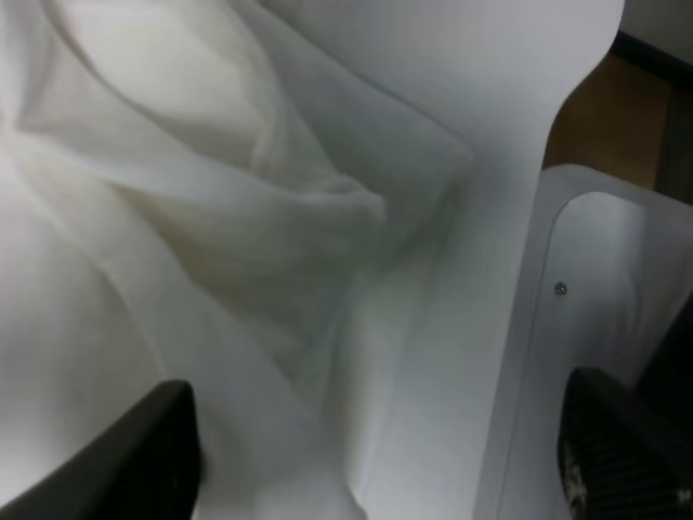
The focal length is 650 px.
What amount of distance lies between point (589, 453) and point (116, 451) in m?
0.074

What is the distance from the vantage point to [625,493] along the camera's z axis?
0.097 meters

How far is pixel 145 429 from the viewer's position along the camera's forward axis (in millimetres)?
101

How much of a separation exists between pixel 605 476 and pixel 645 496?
0.012m

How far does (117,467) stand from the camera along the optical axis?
91mm

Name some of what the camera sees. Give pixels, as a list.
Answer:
- shirt (218, 217)

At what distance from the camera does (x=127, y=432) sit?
0.330ft

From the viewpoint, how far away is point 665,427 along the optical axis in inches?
3.89

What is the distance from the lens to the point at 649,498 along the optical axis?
8.9 cm

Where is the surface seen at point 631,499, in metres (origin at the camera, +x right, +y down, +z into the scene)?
(0.040, 0.034, 0.094)

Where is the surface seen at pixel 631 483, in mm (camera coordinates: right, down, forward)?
(40, 31, 94)

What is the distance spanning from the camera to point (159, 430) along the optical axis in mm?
102

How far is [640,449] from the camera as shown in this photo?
0.093m
